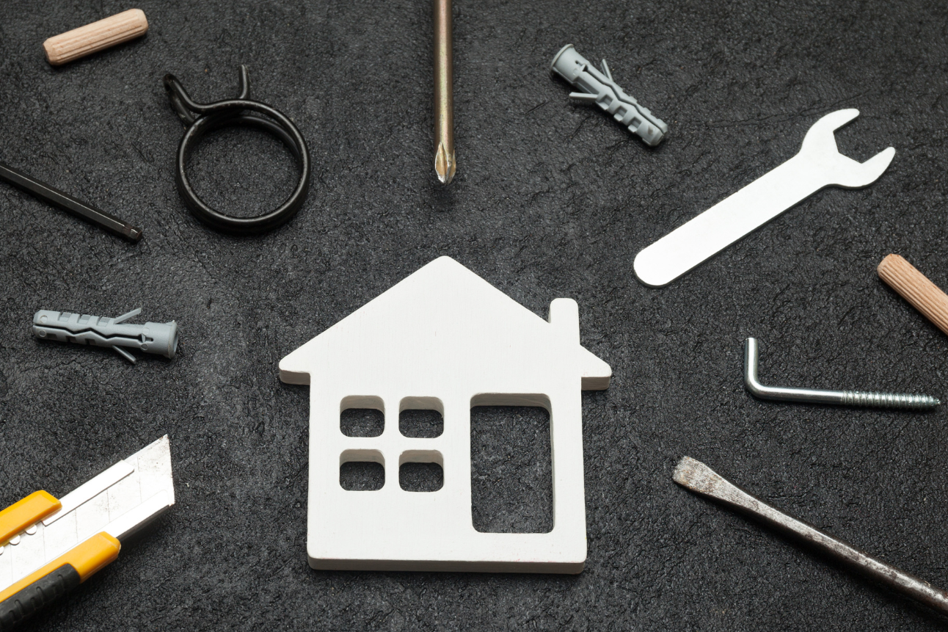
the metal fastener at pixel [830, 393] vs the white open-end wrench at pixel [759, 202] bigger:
white open-end wrench
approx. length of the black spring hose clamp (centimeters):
5.2
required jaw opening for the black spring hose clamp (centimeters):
3.6
